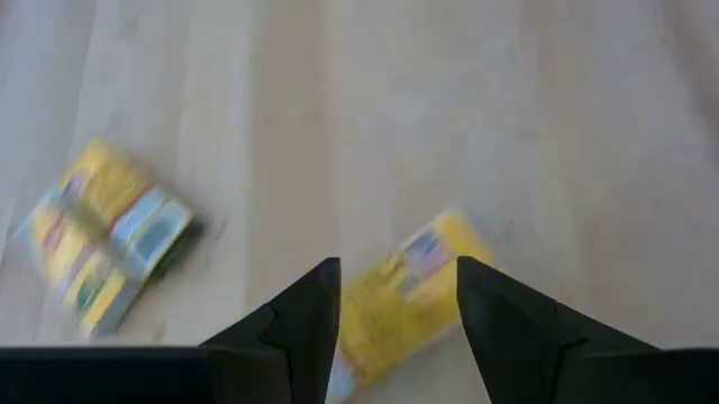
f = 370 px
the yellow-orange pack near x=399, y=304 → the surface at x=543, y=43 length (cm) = 12.2
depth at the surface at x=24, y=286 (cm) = 21.2
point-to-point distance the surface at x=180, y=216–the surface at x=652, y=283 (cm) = 18.8
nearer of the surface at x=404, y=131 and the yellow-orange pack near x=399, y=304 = yellow-orange pack near x=399, y=304
